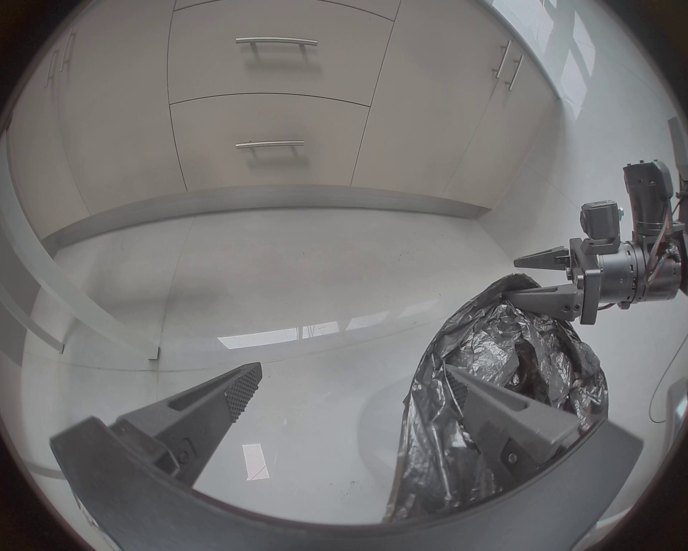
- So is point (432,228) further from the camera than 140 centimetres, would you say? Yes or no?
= no
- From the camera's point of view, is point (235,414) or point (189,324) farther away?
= point (189,324)
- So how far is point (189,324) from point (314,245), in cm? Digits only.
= 34.9
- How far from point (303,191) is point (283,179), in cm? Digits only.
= 9.6
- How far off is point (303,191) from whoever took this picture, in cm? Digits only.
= 53.2
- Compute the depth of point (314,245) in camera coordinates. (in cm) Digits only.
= 49.1
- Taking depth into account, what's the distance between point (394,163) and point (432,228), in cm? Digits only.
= 32.3
